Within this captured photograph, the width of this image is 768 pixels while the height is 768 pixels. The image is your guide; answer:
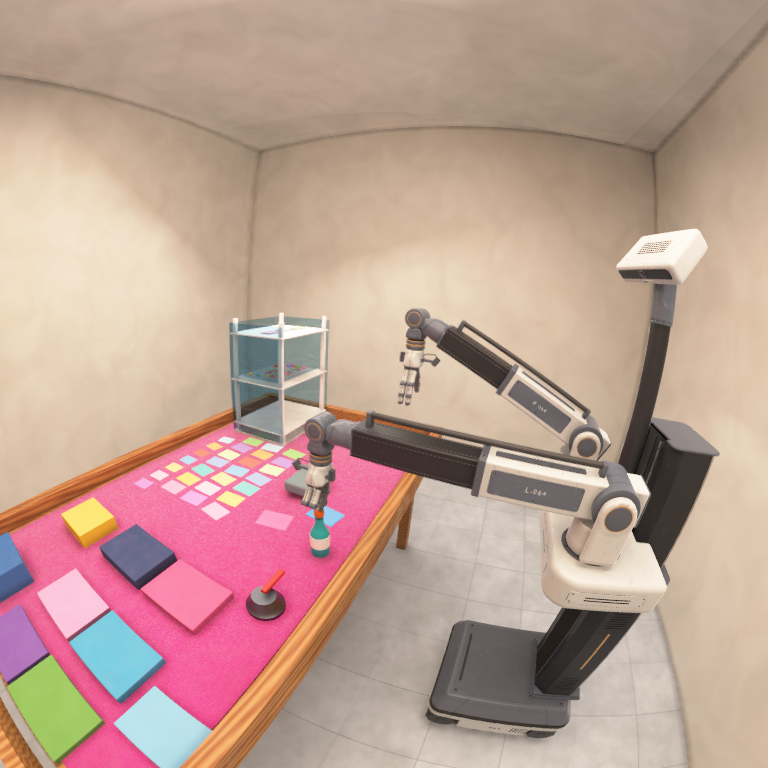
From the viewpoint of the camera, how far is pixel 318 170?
10.202ft

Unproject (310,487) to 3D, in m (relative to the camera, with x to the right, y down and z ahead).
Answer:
(-0.188, 0.265, 0.845)

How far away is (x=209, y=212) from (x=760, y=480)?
455.6 centimetres

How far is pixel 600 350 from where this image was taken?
2.621 metres

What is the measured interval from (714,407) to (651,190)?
206.7 cm

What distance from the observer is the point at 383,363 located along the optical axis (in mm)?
3369

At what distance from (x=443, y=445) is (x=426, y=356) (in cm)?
253.6

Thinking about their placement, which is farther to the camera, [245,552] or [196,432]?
[196,432]

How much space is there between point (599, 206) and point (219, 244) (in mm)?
3700

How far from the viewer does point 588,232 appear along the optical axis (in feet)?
7.934

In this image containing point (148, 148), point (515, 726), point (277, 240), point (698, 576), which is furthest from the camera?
point (277, 240)

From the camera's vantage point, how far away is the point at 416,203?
288.2 cm

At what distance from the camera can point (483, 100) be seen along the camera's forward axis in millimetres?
2008

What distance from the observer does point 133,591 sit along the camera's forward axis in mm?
666

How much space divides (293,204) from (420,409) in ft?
8.376

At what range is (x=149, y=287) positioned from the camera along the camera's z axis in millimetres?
2488

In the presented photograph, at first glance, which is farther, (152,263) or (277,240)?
(277,240)

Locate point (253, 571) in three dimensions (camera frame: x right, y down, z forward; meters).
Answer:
(-0.382, 0.549, 0.862)

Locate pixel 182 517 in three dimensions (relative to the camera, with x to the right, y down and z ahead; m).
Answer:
(-0.720, 0.477, 1.029)

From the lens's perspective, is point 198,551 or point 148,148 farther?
point 148,148

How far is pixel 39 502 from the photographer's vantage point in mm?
791

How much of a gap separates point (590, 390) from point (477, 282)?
1410mm

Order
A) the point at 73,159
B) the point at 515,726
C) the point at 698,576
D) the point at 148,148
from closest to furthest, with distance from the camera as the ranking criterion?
the point at 515,726
the point at 698,576
the point at 73,159
the point at 148,148
